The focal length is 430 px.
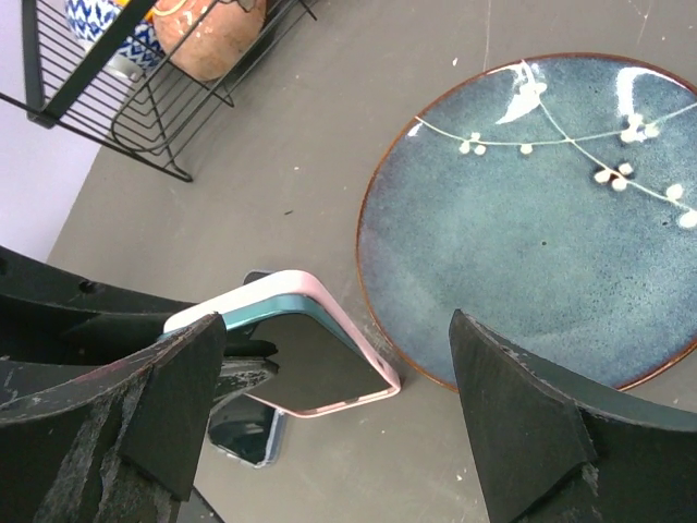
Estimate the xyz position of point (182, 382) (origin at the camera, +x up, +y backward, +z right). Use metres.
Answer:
(-0.030, -0.109, -0.043)

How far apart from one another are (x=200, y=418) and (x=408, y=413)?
7.00 inches

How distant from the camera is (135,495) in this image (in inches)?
3.34

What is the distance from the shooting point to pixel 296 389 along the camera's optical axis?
0.772ft

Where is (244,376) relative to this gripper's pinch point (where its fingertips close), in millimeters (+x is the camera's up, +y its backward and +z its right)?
(-27, -32, -40)

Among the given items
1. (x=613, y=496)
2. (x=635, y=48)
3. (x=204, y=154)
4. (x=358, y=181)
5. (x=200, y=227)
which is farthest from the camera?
(x=204, y=154)

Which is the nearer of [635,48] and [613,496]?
[613,496]

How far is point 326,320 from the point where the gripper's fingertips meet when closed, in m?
0.027

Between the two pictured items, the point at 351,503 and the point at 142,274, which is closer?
the point at 351,503

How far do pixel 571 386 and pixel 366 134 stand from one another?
0.303 metres

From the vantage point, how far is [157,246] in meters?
0.476

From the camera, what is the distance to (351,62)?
1.277ft

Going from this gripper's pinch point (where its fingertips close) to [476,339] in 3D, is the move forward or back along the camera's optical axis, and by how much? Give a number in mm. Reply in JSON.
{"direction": "back", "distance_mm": 27}

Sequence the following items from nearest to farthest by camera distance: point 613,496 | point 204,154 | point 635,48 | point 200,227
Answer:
1. point 613,496
2. point 635,48
3. point 200,227
4. point 204,154

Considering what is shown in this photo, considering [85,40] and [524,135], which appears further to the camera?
[85,40]

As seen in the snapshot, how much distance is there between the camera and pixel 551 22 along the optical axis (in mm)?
294

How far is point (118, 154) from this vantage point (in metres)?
0.591

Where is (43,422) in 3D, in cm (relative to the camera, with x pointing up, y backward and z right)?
(-2.2, -6.0, -4.4)

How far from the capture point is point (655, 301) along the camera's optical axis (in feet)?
0.674

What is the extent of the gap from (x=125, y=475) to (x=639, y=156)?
26.9 cm

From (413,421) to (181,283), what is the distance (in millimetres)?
280

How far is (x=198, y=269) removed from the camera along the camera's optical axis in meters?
0.426

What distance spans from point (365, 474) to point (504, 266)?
16.1 cm

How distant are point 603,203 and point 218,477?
13.37 inches

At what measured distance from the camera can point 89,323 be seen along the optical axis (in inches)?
7.07

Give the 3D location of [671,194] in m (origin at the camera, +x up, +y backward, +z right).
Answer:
(0.036, -0.216, 0.165)

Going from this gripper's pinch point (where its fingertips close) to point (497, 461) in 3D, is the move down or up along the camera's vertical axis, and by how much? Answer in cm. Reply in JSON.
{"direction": "down", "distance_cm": 2.8}
